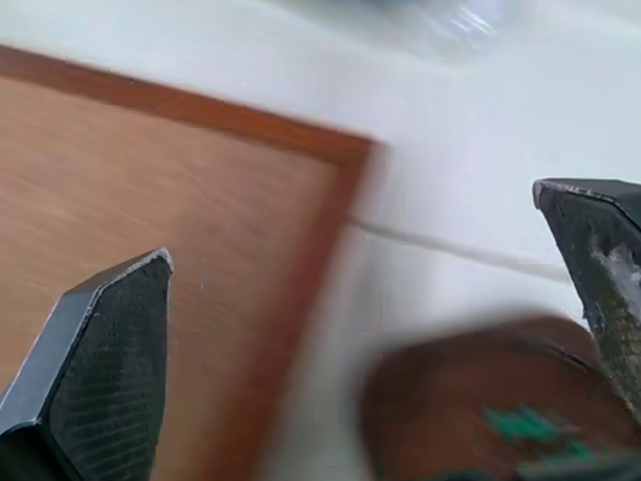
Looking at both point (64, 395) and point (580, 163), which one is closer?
point (64, 395)

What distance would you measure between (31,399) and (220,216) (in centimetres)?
15.8

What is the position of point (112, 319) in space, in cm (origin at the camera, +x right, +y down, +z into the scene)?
(-3.0, 1.1, 7.9)

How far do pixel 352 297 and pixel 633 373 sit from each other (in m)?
0.136

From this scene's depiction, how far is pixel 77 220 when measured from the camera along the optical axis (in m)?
0.207

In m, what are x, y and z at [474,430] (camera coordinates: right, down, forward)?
(0.049, 0.060, 0.182)

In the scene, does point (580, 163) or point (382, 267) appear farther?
point (580, 163)

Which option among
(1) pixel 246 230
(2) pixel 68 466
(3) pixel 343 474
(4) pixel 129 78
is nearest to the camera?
(2) pixel 68 466

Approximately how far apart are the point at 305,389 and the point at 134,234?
0.085m

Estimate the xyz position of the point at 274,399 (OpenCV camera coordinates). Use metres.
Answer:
(-0.015, 0.050, 0.179)

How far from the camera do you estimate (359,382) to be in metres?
0.189

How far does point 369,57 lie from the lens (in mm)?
292

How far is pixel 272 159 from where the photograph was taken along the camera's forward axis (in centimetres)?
23.7

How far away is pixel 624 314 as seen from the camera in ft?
0.262

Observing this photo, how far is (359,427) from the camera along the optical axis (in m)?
0.178

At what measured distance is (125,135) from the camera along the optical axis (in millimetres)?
234

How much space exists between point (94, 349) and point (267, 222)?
0.147 meters

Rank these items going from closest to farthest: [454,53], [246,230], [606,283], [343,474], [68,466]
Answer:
1. [68,466]
2. [606,283]
3. [343,474]
4. [246,230]
5. [454,53]

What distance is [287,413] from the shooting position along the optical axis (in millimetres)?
179

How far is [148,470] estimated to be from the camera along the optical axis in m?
0.083

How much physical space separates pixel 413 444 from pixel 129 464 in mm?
118

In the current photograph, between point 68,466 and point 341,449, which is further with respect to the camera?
point 341,449

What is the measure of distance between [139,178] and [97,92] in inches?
2.19
